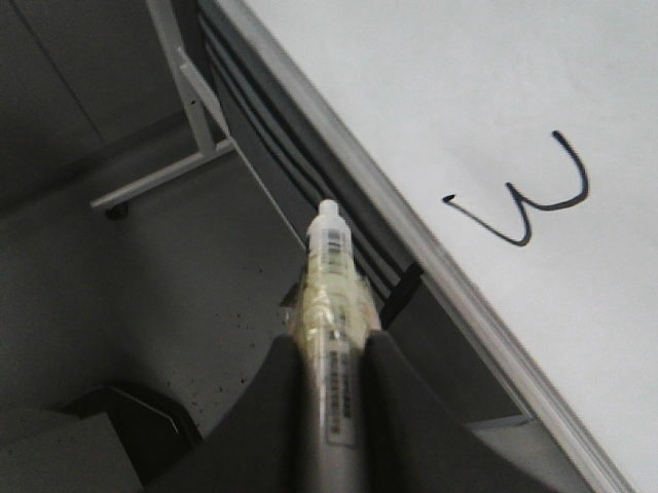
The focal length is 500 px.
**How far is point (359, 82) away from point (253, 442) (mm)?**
~277 millimeters

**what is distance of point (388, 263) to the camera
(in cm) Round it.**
~46 centimeters

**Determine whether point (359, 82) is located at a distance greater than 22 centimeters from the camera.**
yes

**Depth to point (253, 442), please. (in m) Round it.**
~0.07 meters

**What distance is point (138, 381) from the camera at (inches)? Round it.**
~42 inches

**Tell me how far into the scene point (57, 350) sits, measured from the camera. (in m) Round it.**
~1.08 meters

